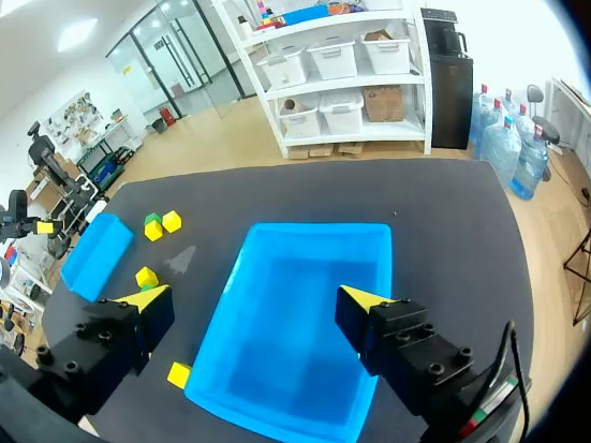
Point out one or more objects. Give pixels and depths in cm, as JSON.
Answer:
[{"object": "lone yellow cube", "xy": [181, 372], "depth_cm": 21.5}]

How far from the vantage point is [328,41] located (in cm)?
117.4

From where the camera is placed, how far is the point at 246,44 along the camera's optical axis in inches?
42.17

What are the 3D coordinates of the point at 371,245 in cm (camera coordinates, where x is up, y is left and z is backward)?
(-2.8, -8.9, -25.3)

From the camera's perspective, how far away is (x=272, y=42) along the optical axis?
138.1 cm

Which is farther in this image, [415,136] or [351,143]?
[351,143]

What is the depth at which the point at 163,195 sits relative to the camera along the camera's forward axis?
56.0 centimetres

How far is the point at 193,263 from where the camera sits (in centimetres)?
37.2

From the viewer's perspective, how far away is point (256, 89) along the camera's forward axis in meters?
1.34

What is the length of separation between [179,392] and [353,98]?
5.401 feet

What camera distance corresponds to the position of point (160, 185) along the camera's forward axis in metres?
0.61

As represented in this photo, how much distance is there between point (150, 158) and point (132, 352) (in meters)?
3.62

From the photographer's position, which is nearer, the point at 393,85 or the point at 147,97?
the point at 393,85

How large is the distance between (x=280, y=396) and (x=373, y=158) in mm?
1536

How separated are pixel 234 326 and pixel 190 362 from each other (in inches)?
4.20

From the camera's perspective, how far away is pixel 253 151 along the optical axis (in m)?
1.99

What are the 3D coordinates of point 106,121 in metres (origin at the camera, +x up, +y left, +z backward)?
(1.889, 3.502, -2.859)

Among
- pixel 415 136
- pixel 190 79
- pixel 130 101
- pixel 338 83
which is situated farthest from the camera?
pixel 130 101
